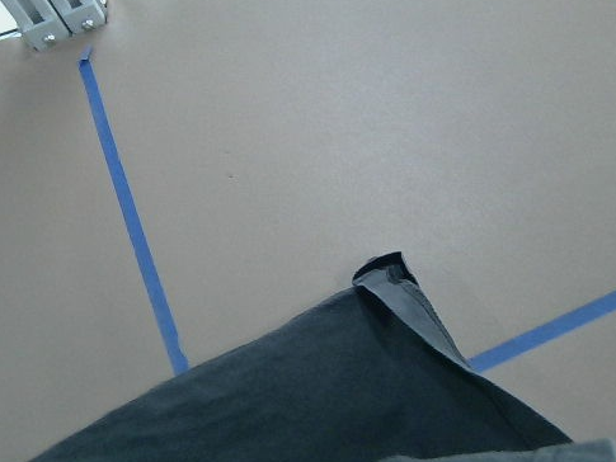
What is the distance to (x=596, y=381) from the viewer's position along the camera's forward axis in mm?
317

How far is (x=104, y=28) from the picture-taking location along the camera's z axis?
0.498 m

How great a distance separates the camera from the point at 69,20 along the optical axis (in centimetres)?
48.1

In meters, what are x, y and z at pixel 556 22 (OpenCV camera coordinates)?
(0.184, -0.154, 0.435)

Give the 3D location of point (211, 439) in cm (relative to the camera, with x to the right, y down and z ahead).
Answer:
(-5.4, 11.7, 32.6)

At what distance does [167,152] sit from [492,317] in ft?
0.831

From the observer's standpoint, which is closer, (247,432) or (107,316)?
(247,432)

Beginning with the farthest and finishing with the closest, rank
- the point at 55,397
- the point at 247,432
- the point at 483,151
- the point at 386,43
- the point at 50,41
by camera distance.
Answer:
1. the point at 50,41
2. the point at 386,43
3. the point at 483,151
4. the point at 55,397
5. the point at 247,432

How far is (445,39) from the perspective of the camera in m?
0.443

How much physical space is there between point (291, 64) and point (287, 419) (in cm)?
26.7

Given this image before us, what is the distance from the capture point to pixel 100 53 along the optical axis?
48.8 cm

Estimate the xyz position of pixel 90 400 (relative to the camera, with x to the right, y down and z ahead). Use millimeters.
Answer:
(-131, 102, 353)

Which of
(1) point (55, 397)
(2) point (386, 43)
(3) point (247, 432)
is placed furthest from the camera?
(2) point (386, 43)

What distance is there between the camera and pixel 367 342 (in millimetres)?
335

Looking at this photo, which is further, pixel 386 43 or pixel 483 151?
pixel 386 43

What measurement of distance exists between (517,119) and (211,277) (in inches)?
9.12

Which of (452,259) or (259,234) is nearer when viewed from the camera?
(452,259)

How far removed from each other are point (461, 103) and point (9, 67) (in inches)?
14.45

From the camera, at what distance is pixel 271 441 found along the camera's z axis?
1.054ft

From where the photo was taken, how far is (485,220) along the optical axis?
370 millimetres

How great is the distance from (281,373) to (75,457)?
0.413 ft

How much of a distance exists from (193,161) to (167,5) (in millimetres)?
165

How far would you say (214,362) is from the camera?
1.135 feet
